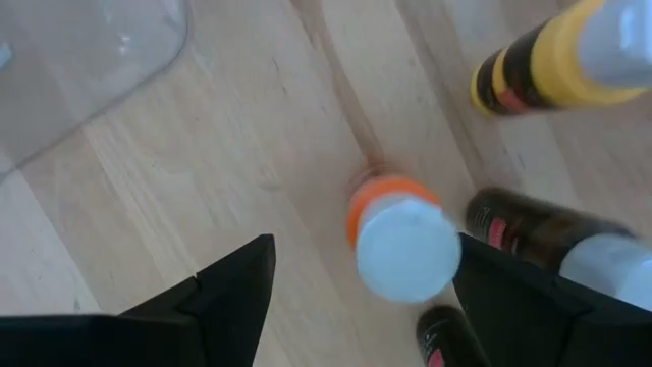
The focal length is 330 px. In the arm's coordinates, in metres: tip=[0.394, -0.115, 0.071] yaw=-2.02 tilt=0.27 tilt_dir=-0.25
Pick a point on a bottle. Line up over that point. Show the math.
Bottle: pixel (403, 238)
Where the gripper would land: (359, 244)
Error right in the picture ≈ 0.010 m
Error up in the picture ≈ 0.008 m
Picture right, in the arm's axes = (cos(yaw), sin(yaw)) = (cos(-2.02), sin(-2.02)) = (-0.434, -0.901)
Picture up, in the arm's axes = (-sin(yaw), cos(yaw)) = (0.901, -0.434)
Move = error right × picture right + error up × picture up = 0.010 × (-0.434, -0.901) + 0.008 × (0.901, -0.434) = (0.003, -0.012) m
Goal = tip + move = (0.394, -0.115) + (0.003, -0.012) = (0.397, -0.127) m
Length of the move = √(0.003² + (-0.012)²) = 0.012 m
Lined up before moving (within 0.02 m)? 0.012 < 0.02, so yes
